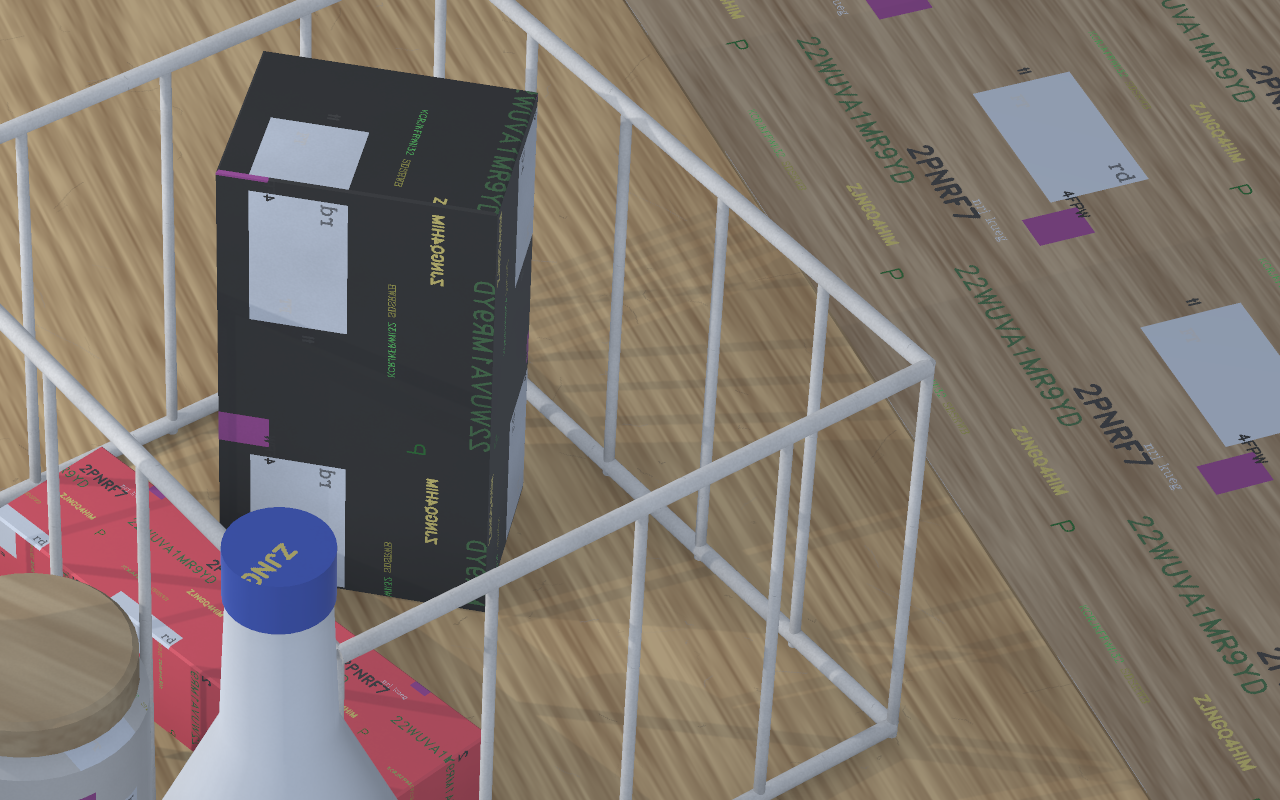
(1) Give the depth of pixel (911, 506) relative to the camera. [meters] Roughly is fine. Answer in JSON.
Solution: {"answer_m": 1.7}
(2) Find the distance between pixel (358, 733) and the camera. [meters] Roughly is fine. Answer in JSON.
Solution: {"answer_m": 1.7}
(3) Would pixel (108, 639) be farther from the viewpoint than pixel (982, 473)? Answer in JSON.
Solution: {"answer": false}
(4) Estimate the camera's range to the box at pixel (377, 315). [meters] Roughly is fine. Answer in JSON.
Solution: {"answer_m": 1.8}
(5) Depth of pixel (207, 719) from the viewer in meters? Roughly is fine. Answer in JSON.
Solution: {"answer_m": 1.8}
